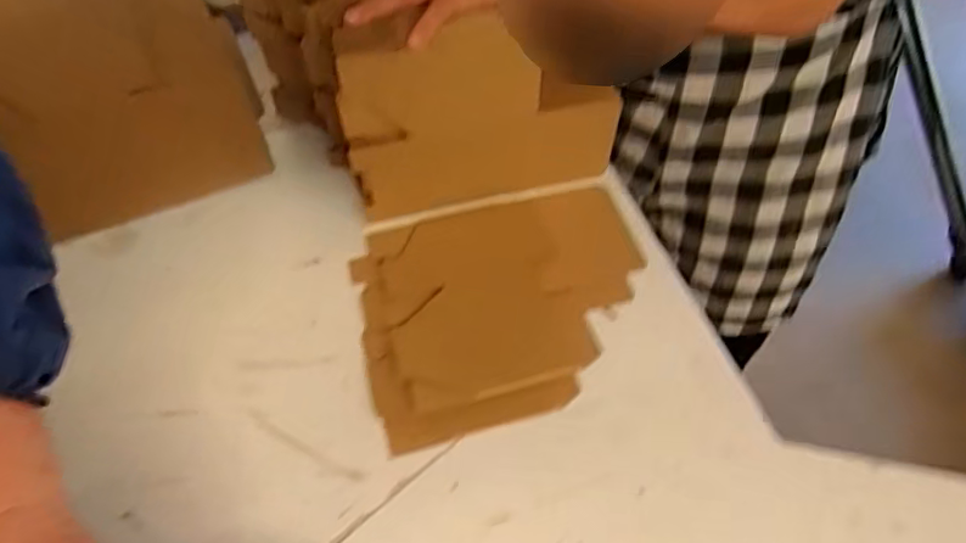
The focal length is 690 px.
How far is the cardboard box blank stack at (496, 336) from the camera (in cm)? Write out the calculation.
Opposite edges: (362, 338), (644, 265)
Real size ≈ 26.1 cm
Size in pixels = √((644 − 362)² + (338 − 265)²) = 291 px
Distance from the camera = focal length × real size / size in pixels = 690 × 26.1 / 291 = 61.9 cm
